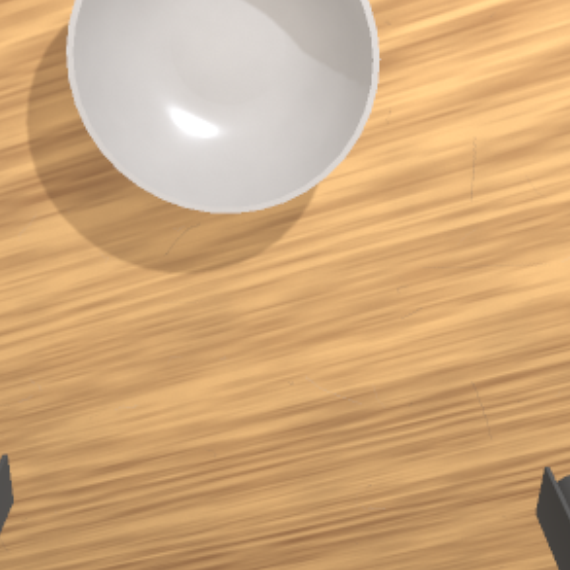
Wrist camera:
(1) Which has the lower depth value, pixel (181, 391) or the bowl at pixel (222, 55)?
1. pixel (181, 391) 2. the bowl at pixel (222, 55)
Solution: 2
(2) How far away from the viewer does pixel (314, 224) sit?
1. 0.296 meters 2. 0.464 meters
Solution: 2
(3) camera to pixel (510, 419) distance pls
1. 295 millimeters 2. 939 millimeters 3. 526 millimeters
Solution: 3
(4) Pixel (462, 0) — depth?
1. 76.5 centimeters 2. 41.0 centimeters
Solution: 2
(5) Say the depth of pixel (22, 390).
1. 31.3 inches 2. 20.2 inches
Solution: 2
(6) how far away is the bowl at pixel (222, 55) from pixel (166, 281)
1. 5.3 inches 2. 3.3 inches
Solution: 1
